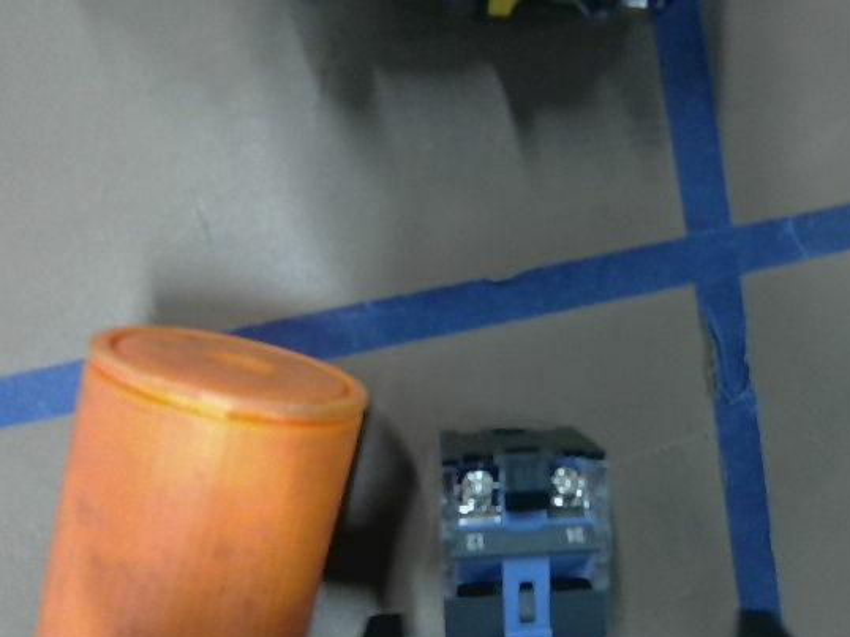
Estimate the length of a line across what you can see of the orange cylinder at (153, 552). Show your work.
True size ≈ 4.4 cm
Opposite edges: (54, 534), (318, 583)
Apparent size = sqrt((318 - 54)^2 + (583 - 534)^2) = 269 px
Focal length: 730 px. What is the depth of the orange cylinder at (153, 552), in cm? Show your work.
Distance from the camera = focal length * true size / apparent size = 730 * 4.4 / 269 = 11.9 cm
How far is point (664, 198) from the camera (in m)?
0.15
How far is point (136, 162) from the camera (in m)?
0.14
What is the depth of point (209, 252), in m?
0.15
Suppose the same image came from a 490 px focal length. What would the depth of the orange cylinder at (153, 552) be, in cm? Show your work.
Distance from the camera = focal length * true size / apparent size = 490 * 4.4 / 269 = 8.0 cm
